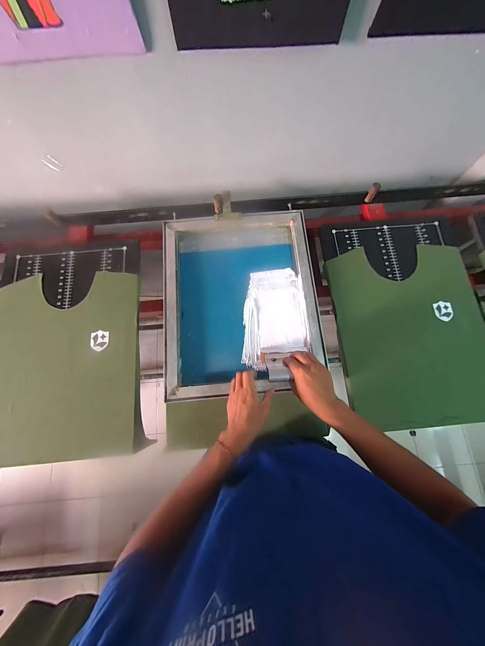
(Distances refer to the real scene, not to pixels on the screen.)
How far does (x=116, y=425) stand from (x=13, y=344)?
349 millimetres

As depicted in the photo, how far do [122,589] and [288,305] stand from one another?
582mm

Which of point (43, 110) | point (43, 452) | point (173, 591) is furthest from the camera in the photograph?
point (43, 452)

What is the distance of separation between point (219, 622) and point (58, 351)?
2.174 feet

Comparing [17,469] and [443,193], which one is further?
[17,469]

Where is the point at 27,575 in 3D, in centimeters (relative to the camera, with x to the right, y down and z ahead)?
(-104.9, 123.7, 108.8)

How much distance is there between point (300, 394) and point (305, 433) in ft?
0.588

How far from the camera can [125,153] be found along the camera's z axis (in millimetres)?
642

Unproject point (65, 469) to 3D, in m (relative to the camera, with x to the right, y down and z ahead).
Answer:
(-0.964, 0.798, 1.211)

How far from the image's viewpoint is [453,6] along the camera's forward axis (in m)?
0.380

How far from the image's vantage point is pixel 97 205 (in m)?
0.761

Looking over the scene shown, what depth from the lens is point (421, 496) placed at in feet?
1.105

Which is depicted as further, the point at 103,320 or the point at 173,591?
the point at 103,320

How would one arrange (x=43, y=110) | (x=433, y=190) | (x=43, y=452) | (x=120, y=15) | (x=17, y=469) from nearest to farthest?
1. (x=120, y=15)
2. (x=43, y=110)
3. (x=43, y=452)
4. (x=433, y=190)
5. (x=17, y=469)

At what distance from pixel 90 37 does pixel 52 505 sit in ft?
5.959

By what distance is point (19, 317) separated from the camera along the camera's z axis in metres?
0.613

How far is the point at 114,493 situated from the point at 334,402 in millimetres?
1440

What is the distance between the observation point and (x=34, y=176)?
627 mm

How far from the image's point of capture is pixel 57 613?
1.932 feet

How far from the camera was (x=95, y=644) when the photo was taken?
0.209 m

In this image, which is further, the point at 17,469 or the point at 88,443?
the point at 17,469

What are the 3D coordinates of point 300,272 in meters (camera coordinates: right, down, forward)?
(0.162, -0.140, 0.618)

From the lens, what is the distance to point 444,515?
0.313m
